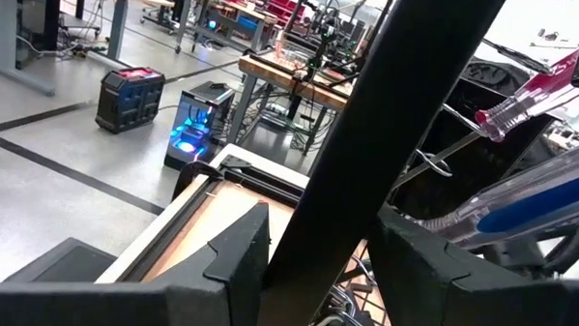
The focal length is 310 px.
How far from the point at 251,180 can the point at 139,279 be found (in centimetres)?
32.4

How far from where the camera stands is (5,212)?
126.9 cm

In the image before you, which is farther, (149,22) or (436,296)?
(149,22)

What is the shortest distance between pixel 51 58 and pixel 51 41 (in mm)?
154

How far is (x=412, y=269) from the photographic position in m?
0.073

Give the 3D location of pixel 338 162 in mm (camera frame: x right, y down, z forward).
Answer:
(13, 0, 84)

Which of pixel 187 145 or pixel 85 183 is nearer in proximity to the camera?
pixel 85 183

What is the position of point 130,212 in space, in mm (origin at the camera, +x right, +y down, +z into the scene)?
(-780, 243, 1542)

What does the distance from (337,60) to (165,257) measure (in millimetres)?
1907

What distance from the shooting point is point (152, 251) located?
1.395 ft

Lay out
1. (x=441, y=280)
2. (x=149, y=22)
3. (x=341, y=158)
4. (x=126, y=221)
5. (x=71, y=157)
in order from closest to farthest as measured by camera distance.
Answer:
(x=441, y=280), (x=341, y=158), (x=126, y=221), (x=71, y=157), (x=149, y=22)

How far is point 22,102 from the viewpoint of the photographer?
1955 mm

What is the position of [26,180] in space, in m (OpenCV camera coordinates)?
(-1.220, 0.081, 1.449)

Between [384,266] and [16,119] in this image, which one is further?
[16,119]

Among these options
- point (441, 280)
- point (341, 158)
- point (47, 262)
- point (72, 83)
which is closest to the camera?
point (441, 280)

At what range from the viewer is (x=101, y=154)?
1.814 metres

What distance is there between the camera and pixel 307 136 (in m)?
2.873

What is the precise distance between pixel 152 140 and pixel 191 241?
1862 millimetres

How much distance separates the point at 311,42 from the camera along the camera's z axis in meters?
2.001

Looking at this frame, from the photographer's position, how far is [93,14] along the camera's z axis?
3455 millimetres

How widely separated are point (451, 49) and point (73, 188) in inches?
71.63

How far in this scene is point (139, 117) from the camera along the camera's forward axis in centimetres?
217.9

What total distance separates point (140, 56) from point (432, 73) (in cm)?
386.2
